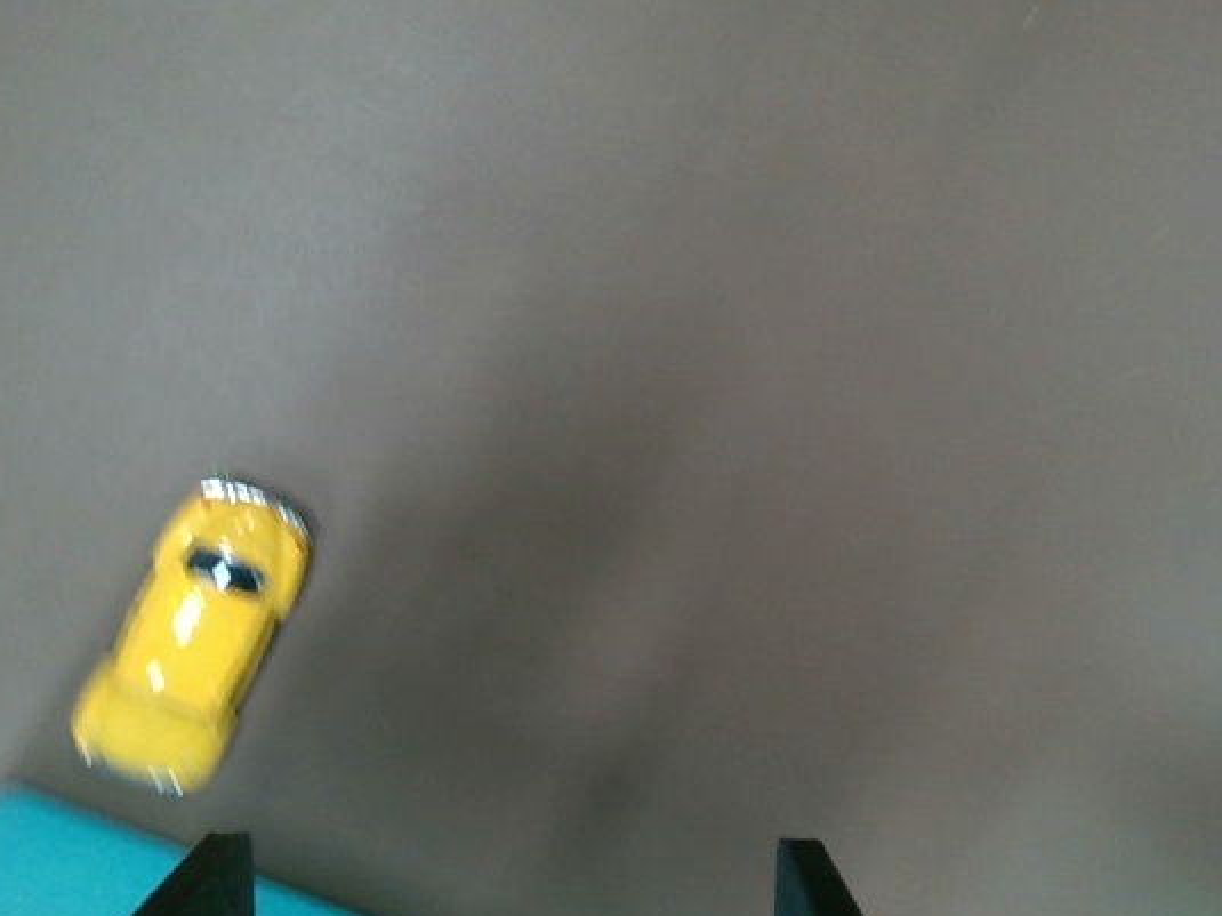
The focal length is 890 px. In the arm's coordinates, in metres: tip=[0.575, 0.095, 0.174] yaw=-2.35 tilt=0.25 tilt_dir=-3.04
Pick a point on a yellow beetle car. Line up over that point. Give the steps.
Yellow beetle car: at (126, 736)
Going straight down, the gripper lands at: (458, 589)
Offset right in the image ~ -0.110 m
Offset up in the image ~ -0.034 m
Image right, in the arm's axes = (cos(yaw), sin(yaw)) = (cos(-2.35), sin(-2.35)) = (-0.703, -0.711)
Image up, in the arm's axes = (-sin(yaw), cos(yaw)) = (0.711, -0.703)
Move = offset right * image right + offset up * image up = -0.110 * (-0.703, -0.711) + (-0.034) * (0.711, -0.703) = (0.053, 0.102) m
Target = tip + move = (0.575, 0.095) + (0.053, 0.102) = (0.628, 0.197) m
Distance to move = sqrt(0.053**2 + 0.102**2) = 0.115 m
Lined up to begin with (within 0.02 m)? 0.115 >= 0.02, so no
